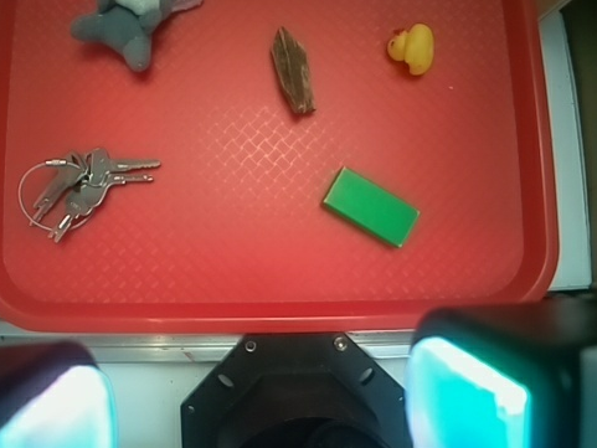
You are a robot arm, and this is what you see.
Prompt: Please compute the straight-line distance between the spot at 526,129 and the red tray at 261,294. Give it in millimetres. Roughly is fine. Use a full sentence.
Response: As the crow flies, the spot at 526,129 to the red tray at 261,294 is 226mm.

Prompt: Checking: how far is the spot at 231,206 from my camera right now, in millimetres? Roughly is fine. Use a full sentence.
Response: In this image, the depth of the spot at 231,206 is roughly 283mm.

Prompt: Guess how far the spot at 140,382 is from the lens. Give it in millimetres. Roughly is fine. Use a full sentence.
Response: Along the camera's viewing axis, the spot at 140,382 is 271mm out.

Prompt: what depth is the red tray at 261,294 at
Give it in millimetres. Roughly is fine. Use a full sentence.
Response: In camera coordinates, the red tray at 261,294 has a depth of 281mm.

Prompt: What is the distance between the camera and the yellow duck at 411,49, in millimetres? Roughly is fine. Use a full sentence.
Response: Relative to the camera, the yellow duck at 411,49 sits at a depth of 282mm.

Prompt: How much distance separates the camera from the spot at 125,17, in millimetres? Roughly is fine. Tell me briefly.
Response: Measured from the camera, the spot at 125,17 is 256mm away.

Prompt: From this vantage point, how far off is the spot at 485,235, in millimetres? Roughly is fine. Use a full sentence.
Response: By my estimate, the spot at 485,235 is 300mm from the camera.

